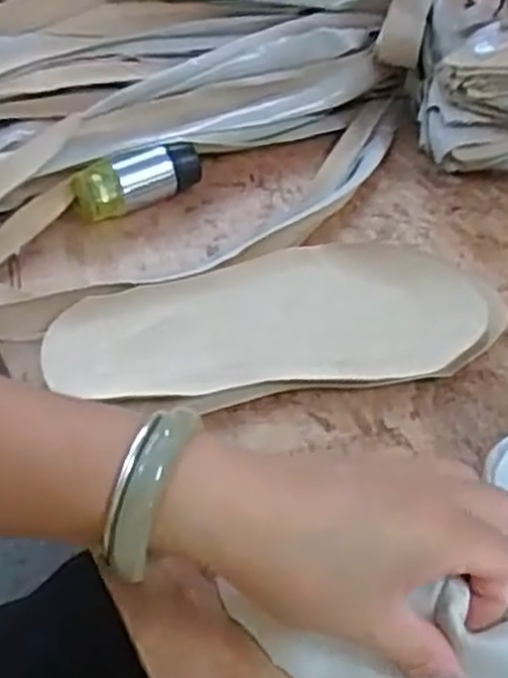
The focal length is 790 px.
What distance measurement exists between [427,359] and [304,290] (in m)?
0.081

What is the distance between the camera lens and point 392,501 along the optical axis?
29.2 centimetres

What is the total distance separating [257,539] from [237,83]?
35.4 cm

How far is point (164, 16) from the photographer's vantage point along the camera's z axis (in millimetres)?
563

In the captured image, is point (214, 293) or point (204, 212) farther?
point (204, 212)

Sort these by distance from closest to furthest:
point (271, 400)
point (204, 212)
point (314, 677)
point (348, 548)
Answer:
point (348, 548)
point (314, 677)
point (271, 400)
point (204, 212)

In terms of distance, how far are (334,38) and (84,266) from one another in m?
0.249

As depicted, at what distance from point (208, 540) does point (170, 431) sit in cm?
4.5

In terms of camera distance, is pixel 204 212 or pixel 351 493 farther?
pixel 204 212

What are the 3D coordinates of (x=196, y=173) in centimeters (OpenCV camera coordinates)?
(-3.8, -10.7, 50.7)

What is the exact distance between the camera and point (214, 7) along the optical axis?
0.563 meters

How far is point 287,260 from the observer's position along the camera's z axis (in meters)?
0.464

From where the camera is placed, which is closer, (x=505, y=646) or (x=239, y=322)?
(x=505, y=646)

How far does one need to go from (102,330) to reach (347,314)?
13.7 centimetres

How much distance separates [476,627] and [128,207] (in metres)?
0.316

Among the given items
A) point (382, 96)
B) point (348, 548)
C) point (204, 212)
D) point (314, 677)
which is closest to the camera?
point (348, 548)

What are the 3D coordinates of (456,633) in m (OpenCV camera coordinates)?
(0.080, 0.117, 0.313)

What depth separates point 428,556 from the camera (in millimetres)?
286

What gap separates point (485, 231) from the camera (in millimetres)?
515

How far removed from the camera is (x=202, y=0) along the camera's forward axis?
0.563 m

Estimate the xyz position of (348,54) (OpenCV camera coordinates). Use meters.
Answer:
(0.066, -0.198, 0.558)

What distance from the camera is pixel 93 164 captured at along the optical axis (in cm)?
48.4

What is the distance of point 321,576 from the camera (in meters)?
0.283
